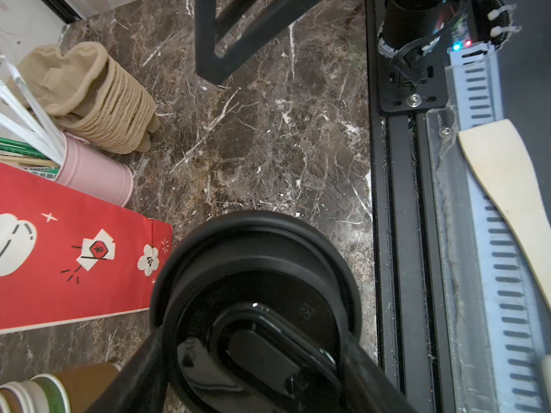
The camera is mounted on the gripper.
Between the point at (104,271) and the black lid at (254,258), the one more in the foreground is the black lid at (254,258).
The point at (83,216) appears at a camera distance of twenty-one centimetres.
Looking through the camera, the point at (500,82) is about twenty-nine centimetres away.
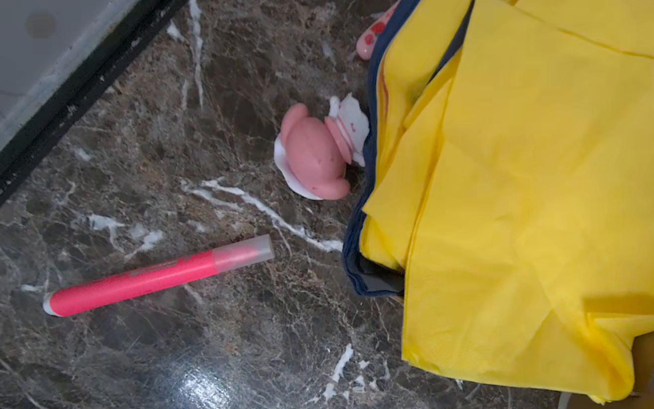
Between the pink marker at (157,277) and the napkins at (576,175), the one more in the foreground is the napkins.
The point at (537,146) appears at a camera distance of nineteen centimetres.
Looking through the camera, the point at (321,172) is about twenty-one centimetres away.
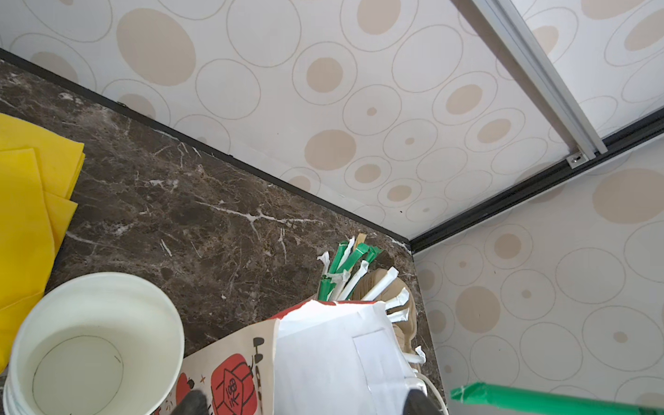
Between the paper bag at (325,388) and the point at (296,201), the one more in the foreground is the paper bag at (325,388).
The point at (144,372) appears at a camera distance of twenty-two centimetres.
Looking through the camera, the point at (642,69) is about fifty-seven centimetres away.
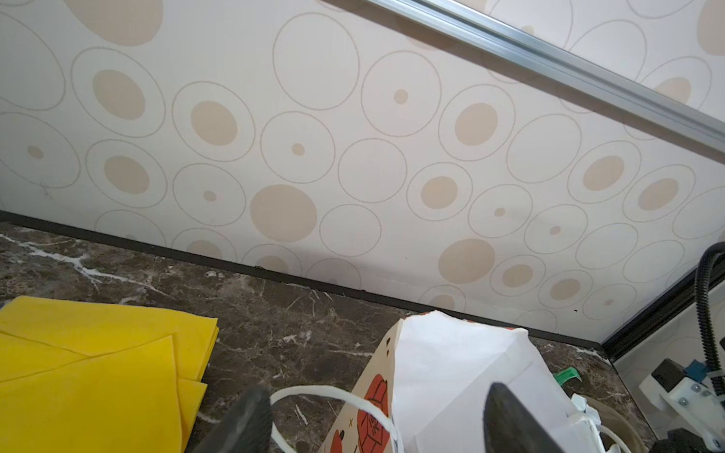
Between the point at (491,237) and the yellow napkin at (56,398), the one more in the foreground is the yellow napkin at (56,398).
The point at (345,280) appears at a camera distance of sixty-two centimetres.
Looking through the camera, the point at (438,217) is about fifty-four centimetres away.
